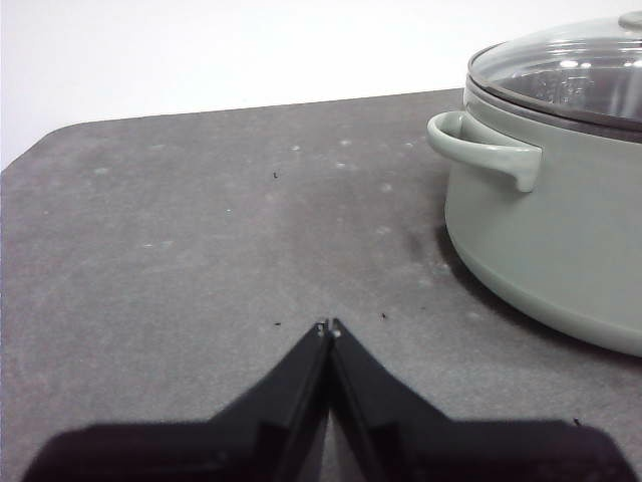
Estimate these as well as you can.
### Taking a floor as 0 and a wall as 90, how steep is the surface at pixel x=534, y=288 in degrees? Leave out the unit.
89

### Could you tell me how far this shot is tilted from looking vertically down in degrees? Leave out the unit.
57

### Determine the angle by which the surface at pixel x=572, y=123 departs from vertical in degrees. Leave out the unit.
24

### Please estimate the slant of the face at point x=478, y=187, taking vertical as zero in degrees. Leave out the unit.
6

